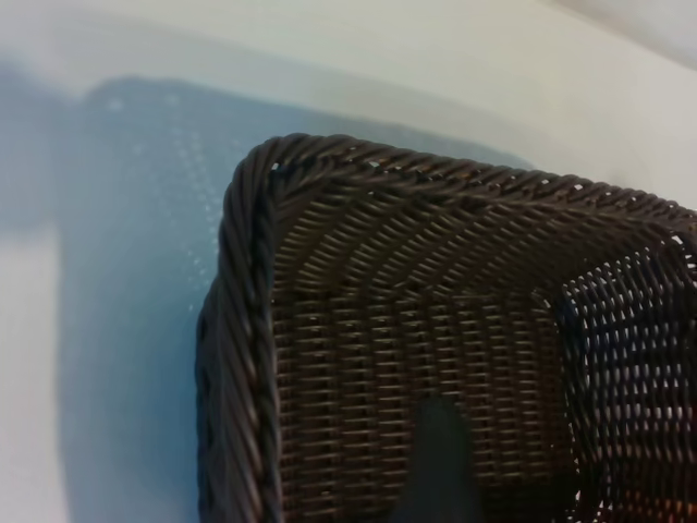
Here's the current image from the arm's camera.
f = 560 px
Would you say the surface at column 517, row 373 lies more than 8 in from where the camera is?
yes
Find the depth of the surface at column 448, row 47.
~14.5 in
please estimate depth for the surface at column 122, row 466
~8.4 in
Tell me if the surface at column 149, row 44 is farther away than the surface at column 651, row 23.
no
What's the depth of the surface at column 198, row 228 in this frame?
~9.7 in
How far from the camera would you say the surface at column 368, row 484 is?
~10.3 in
